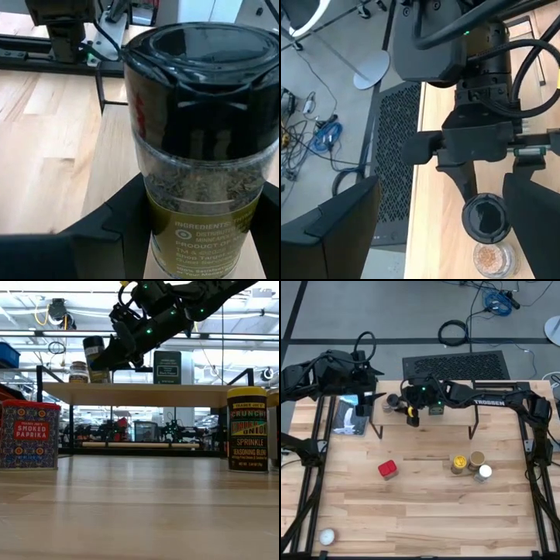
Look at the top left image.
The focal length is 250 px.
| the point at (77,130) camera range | 14.8 in |
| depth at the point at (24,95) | 16.5 in |
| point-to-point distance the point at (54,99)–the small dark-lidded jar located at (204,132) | 15.6 in |
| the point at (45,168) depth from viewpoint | 13.3 in |
